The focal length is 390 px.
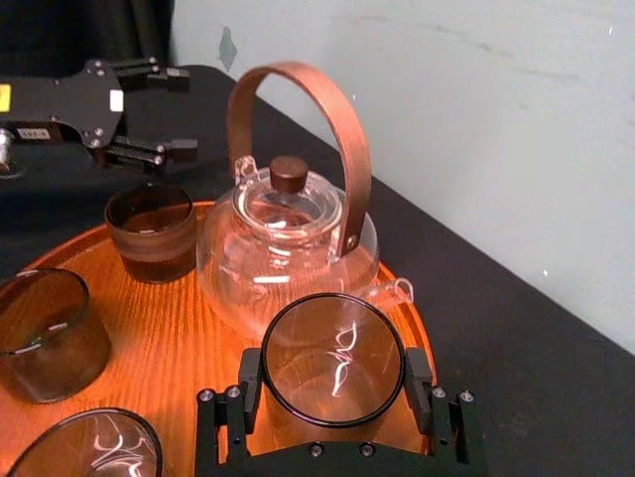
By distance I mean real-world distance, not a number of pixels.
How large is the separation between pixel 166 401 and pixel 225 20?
0.681 m

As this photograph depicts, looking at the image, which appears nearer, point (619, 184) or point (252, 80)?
point (252, 80)

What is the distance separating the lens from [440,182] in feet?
1.417

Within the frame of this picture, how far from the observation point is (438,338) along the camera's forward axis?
0.318m

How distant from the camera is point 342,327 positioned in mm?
203

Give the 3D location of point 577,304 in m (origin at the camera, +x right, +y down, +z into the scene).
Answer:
(0.233, 0.054, 0.350)

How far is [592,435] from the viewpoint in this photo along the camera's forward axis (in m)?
0.265

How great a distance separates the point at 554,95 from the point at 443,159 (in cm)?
12.5

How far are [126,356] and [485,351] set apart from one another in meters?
0.274

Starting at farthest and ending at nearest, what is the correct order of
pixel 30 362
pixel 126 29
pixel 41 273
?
pixel 126 29 > pixel 41 273 > pixel 30 362

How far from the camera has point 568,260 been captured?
34.4cm

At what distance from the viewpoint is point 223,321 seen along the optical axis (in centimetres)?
29.5

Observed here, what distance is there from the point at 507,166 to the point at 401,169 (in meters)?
0.136

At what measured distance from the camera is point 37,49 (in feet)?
2.620

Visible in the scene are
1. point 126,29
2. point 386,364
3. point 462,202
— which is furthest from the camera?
point 126,29

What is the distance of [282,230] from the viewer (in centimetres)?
25.8

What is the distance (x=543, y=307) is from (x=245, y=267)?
27.1 cm

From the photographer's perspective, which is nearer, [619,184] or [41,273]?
[41,273]

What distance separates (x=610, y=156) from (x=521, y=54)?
10.9cm

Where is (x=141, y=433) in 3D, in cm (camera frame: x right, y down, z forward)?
(-9.1, 9.6, 19.7)

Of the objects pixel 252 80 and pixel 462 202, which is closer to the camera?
pixel 252 80

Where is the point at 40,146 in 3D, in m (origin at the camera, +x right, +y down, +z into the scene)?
(-0.358, -0.125, 0.495)

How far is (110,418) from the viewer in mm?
195
